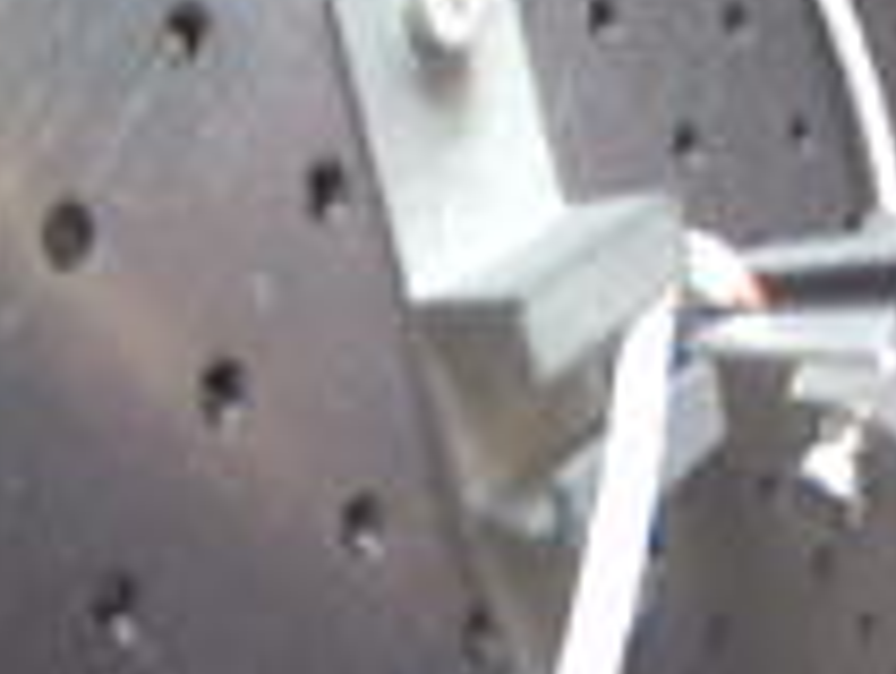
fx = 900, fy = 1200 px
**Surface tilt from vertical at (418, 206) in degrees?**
89

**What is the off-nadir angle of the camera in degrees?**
32

